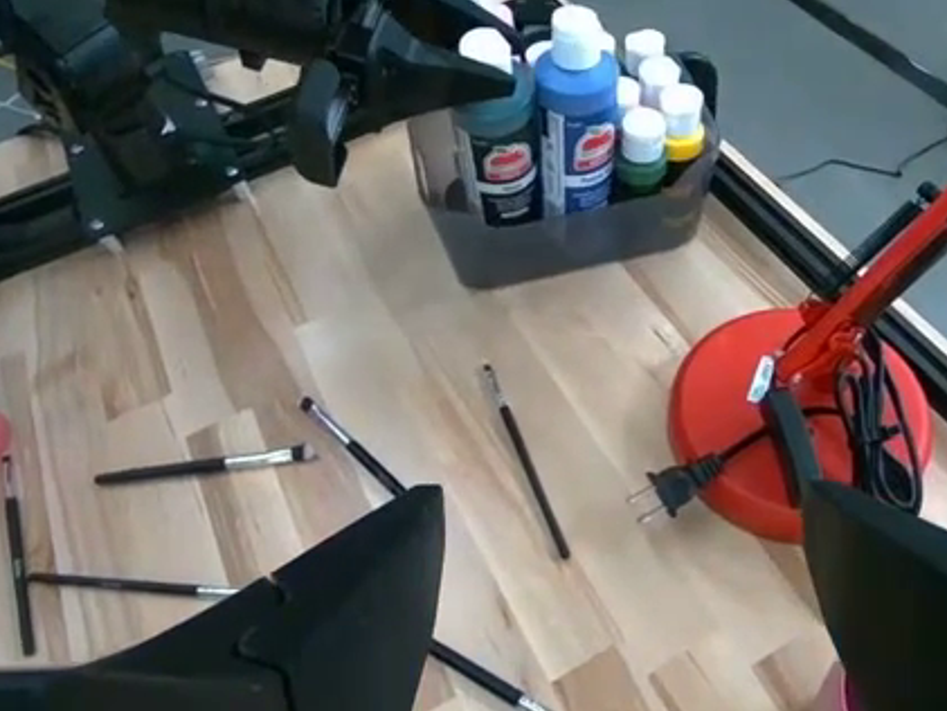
Input: To point the jaws dead-on at the blue paint bottle at <576, 75>, how much should they move horizontally and vertically in the gripper's own frame?
Output: Shift it 0.6 cm left and 7.4 cm up.
Input: Moving forward 70 cm along where it's aimed, does the hand stay short of the blue paint bottle at <576, 75>? Yes or no?
Output: no
